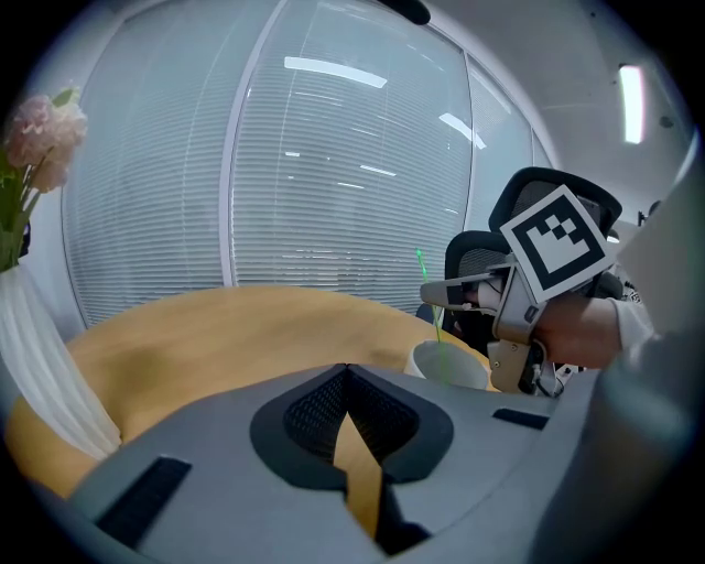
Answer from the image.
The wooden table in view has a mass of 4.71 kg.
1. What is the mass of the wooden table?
The wooden table has a mass of 4.71 kg.
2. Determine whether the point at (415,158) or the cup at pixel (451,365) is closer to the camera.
The cup at pixel (451,365)
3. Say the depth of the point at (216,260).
~501 millimetres
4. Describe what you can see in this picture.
Through a fisheye view over a gripper, there is a rounded wooden table with a white vase of pink flowers on the left, a white cup on the right, a hand wearing a device with a black-and-white square marker, and glass panels with blinds behind.
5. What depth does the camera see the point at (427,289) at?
~181 millimetres
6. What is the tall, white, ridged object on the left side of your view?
It is a vase holding flowers.
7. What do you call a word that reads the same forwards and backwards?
A palindrome.
